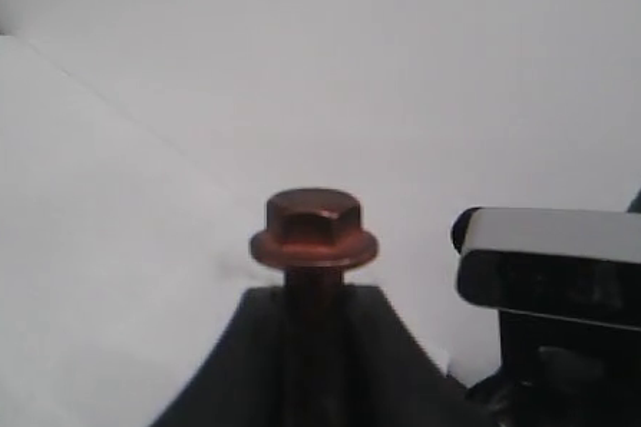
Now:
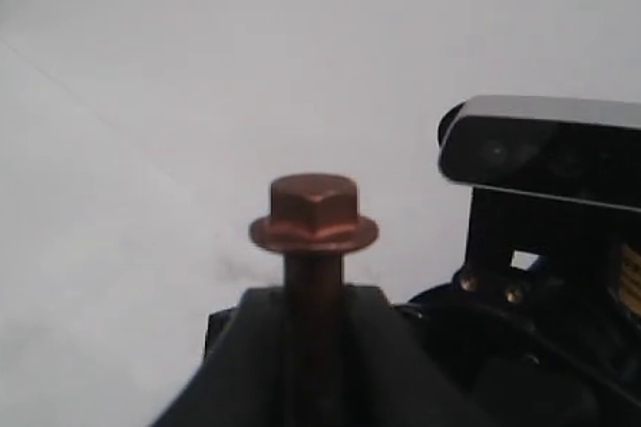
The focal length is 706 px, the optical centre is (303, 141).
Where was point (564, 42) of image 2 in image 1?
[599, 29]
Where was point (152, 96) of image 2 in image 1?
[175, 97]
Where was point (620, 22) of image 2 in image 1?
out of view
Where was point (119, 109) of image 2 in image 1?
[143, 111]
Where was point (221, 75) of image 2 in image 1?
[244, 74]
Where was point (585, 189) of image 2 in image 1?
moved
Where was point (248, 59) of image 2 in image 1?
[271, 57]
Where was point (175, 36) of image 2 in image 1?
[196, 36]
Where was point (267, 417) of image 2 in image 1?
on the gripper
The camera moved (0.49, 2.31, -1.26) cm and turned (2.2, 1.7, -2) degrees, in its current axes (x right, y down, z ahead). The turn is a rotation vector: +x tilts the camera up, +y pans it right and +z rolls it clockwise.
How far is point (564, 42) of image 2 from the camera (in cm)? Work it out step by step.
Same point in image 1: (599, 29)
Lens distortion: small
With the camera's turn undone = (599, 29) rotated by (-2.2, -1.7, 2) degrees = (576, 68)
Disparity in y = 68 - 42 = 26 px
Pixels from centre = 68 - 141 = -73 px
Depth = (focal length * move down - pixels from centre * move ahead) / disparity = (706 * 2.31 - (-73) * (-1.26)) / 26 = (1630.86 - 91.98) / 26 = 1538.88 / 26 = 59.2 cm
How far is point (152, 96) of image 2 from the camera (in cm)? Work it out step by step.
Same point in image 1: (175, 97)
Lens distortion: small
With the camera's turn undone = (175, 97) rotated by (-2.2, -1.7, 2) degrees = (155, 119)
Disparity in y = 119 - 96 = 23 px
Pixels from centre = 119 - 141 = -22 px
Depth = (focal length * move down - pixels from centre * move ahead) / disparity = (706 * 2.31 - (-22) * (-1.26)) / 23 = (1630.86 - 27.72) / 23 = 1603.14 / 23 = 69.7 cm
